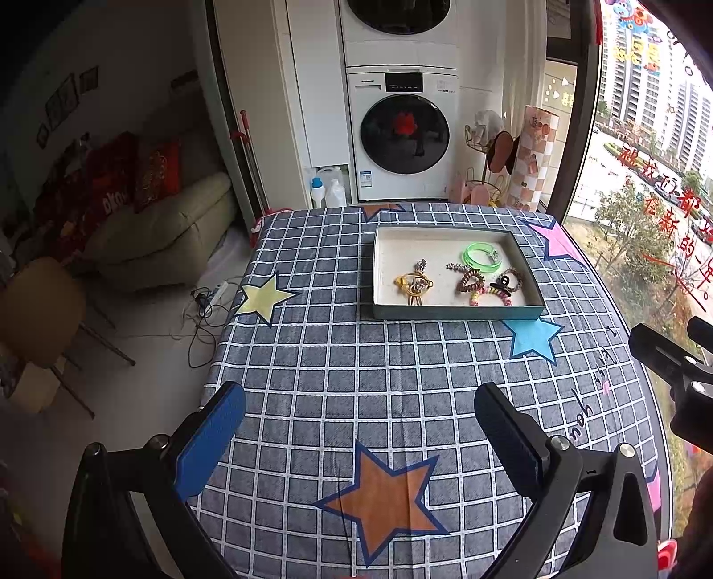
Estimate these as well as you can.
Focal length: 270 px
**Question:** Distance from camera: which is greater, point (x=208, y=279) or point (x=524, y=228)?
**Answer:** Point (x=208, y=279)

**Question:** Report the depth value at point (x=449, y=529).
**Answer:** 9.0 inches

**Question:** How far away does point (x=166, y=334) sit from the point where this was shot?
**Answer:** 44.6 inches

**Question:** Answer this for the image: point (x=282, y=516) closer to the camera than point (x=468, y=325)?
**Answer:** Yes

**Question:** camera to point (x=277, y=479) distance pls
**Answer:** 11.2 inches

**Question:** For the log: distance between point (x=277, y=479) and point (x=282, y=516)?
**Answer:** 2.0 inches

